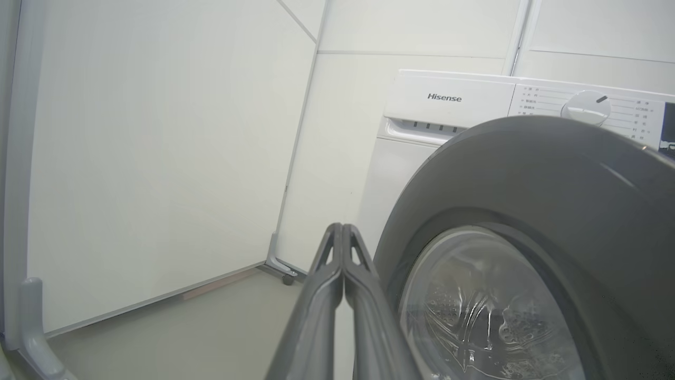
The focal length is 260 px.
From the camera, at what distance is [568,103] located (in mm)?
288

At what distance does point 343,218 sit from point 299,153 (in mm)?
335

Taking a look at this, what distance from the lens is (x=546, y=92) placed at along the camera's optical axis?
299mm

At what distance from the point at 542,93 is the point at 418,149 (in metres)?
0.155

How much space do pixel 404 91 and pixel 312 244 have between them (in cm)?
83.6

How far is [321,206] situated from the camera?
1054mm

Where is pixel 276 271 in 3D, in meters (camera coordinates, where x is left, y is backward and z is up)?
(0.264, -1.134, -0.385)

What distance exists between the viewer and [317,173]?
3.493ft

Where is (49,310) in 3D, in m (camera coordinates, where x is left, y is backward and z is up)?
(0.682, -0.573, -0.302)

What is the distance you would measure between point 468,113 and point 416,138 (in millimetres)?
69

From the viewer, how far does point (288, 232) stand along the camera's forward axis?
112.7 cm

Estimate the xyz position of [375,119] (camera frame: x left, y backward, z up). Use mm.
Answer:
(-142, -953, 232)

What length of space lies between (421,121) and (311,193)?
2.540 ft

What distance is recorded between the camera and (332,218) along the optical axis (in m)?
1.033

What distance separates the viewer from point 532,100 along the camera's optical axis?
30.2 cm

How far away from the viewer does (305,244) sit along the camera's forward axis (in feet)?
3.555

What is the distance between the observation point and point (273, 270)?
113.6 cm
